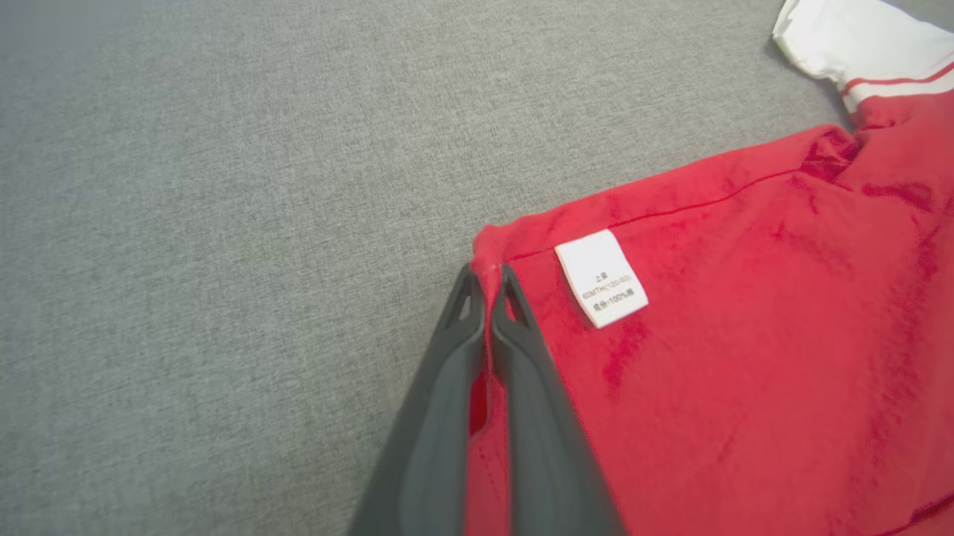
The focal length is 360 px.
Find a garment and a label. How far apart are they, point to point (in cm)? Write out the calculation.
Garment: at (760, 391), depth ≈ 12.5 cm
Label: at (601, 276), depth ≈ 13.3 cm
Offset across the image ≈ 6.9 cm
Depth offset = 13.3 − 12.5 = 0.8 cm
Distance = √(offset across the image² + depth offset²) = √(6.9² + 0.8²) = 6.9 cm
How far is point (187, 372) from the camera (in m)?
0.12
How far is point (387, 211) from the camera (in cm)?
14.2
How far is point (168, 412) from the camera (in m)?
0.11
